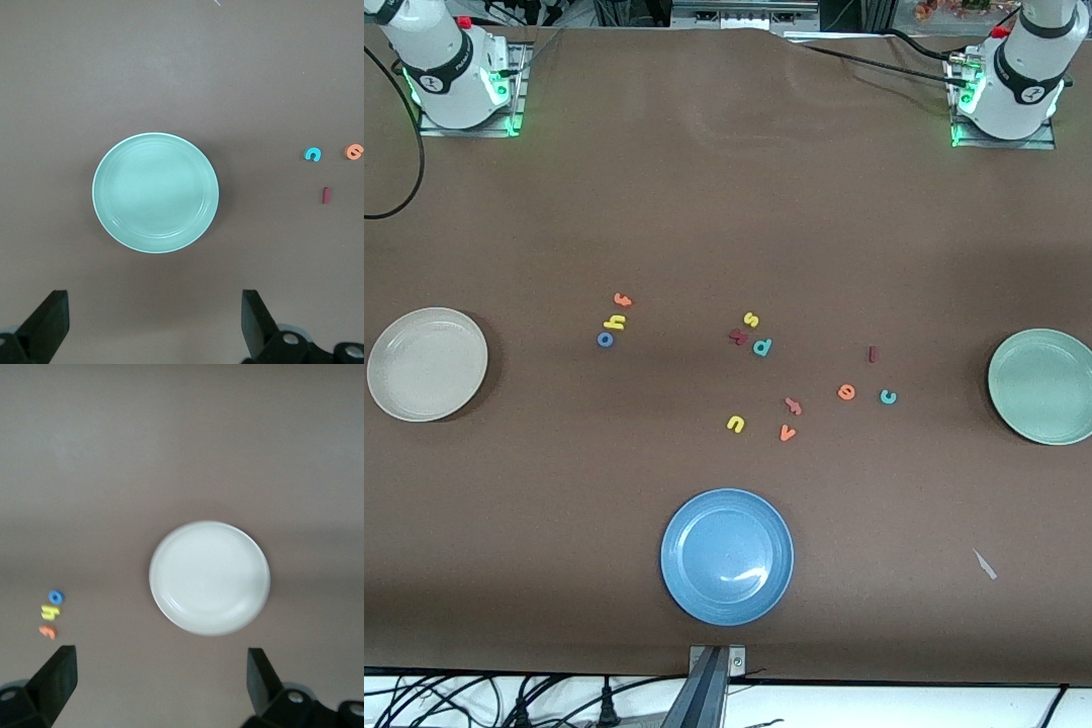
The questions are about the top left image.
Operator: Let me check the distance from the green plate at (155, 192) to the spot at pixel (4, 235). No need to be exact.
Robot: 0.27 m.
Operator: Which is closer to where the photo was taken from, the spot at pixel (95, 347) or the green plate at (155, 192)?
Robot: The green plate at (155, 192).
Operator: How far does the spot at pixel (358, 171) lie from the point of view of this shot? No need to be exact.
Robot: 0.49 m.
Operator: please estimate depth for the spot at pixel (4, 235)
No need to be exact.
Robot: 0.49 m.
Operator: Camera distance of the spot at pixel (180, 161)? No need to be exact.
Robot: 0.47 m.
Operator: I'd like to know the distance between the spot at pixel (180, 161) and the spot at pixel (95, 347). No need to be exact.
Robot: 0.40 m.
